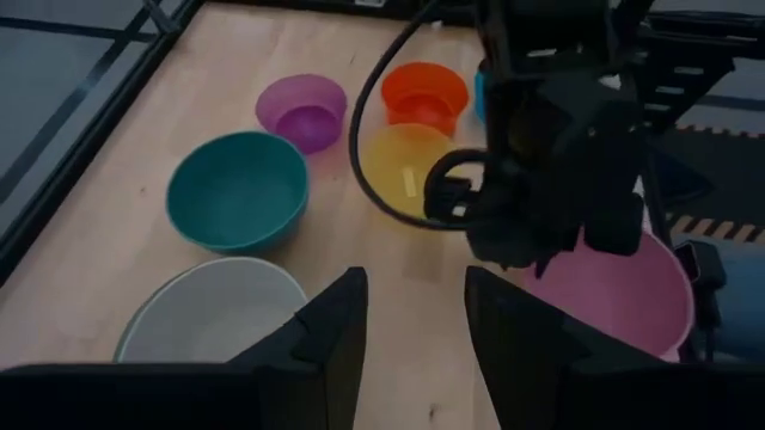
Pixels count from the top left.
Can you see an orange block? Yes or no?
No

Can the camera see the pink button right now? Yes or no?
No

Find a yellow bowl and give the pixel. If something is missing from the image, reply 'unknown'.
(401, 169)

